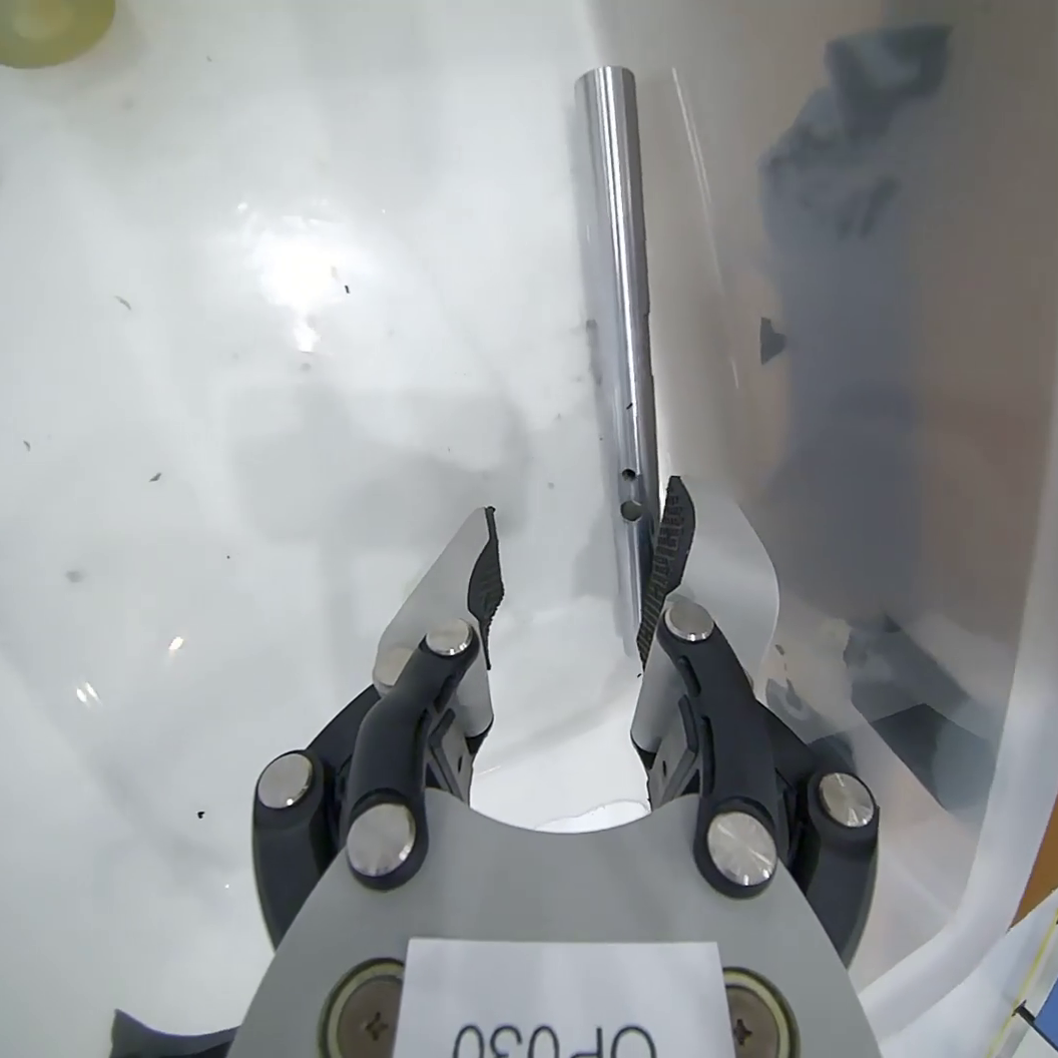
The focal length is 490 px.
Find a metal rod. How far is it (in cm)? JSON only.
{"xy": [612, 225], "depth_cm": 12.1}
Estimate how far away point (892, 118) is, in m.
0.063
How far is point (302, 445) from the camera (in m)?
0.118
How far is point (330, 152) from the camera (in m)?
0.104
